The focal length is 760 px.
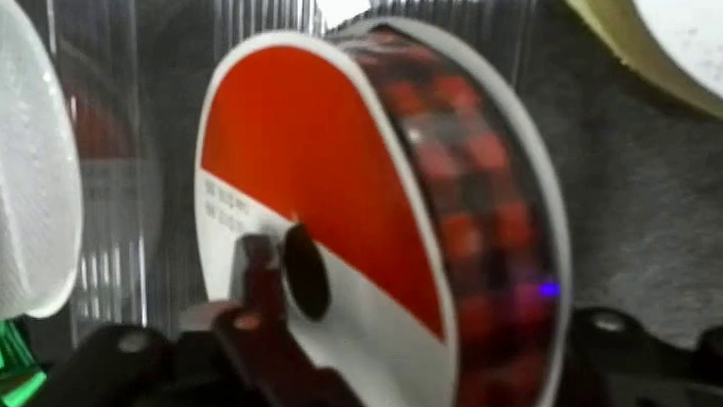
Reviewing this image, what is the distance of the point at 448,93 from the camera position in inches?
4.88

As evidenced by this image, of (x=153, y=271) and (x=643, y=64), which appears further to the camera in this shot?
(x=153, y=271)

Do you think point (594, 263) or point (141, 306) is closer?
point (594, 263)

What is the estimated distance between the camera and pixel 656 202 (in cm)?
17.2

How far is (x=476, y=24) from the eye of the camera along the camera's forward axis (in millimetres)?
173

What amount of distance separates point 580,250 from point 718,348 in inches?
2.15

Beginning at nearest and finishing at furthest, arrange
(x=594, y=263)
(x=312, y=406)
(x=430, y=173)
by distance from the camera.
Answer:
1. (x=312, y=406)
2. (x=430, y=173)
3. (x=594, y=263)

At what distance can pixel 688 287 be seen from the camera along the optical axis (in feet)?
0.574

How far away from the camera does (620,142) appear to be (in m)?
0.170

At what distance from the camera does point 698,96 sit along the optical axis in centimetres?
15.3

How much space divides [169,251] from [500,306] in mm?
128

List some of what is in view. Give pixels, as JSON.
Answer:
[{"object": "red disc", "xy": [297, 116]}]

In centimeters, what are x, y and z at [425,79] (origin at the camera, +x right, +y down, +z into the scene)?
(1.0, -2.0, 12.5)

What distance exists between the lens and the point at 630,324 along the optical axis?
5.32 inches

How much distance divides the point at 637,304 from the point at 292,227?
8.3cm

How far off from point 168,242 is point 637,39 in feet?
0.444

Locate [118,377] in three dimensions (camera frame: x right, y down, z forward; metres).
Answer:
(-0.034, 0.025, 0.103)

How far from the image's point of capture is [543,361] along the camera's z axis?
126mm
